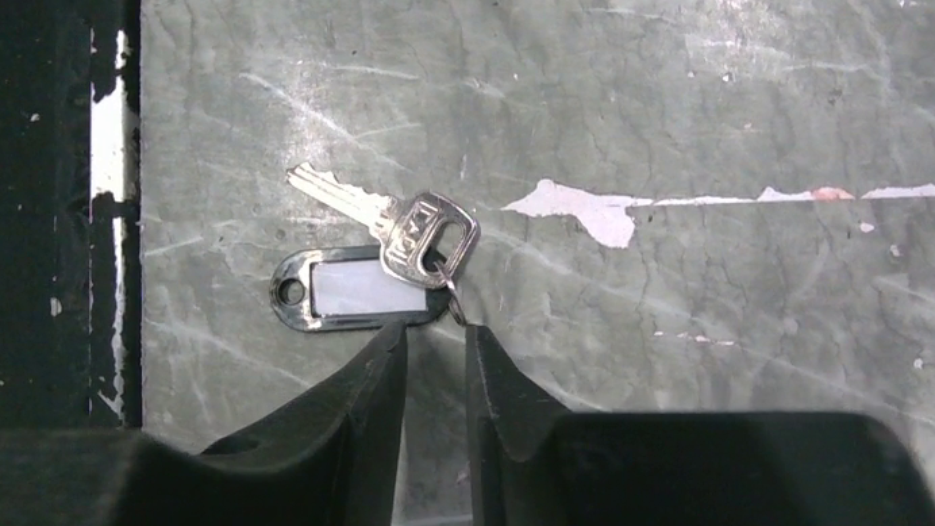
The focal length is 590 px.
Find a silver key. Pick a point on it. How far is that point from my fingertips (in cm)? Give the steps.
Where the fingertips would meet: at (436, 339), depth ≈ 14.9 cm
Silver key: at (407, 226), depth ≈ 15.7 cm
Ahead = object depth - fingertip depth = 15.7 - 14.9 = 0.8 cm
Right of the fingertips ≈ -0.8 cm
Down from the fingertips ≈ -2.9 cm
Total distance = sqrt(ahead^2 + right^2 + down^2) = sqrt(0.8^2 + (-0.8)^2 + (-2.9)^2) = 3.1 cm
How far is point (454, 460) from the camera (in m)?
0.154
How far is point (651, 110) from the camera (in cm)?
15.3
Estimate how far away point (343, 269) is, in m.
0.158
